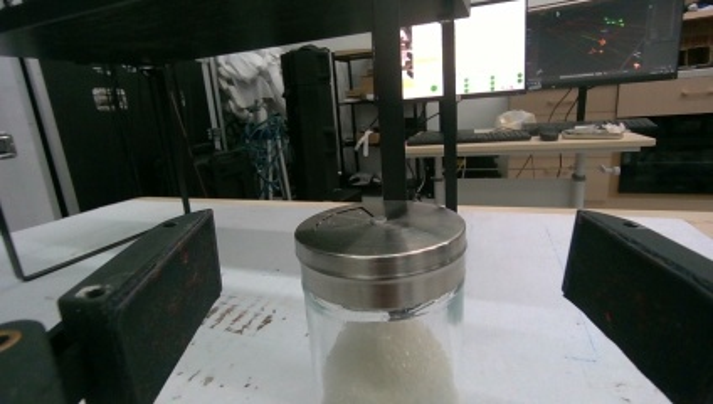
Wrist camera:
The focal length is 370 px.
[request] How far from the camera would you say the brushed metal lid is?
[reply] 9.2 centimetres from the camera.
[request] Find the depth of pixel (167,41).
[reply] That's 33.6 centimetres.
[request] I want to know how far pixel (495,357) is from the camera.
[reply] 19.3 centimetres from the camera.
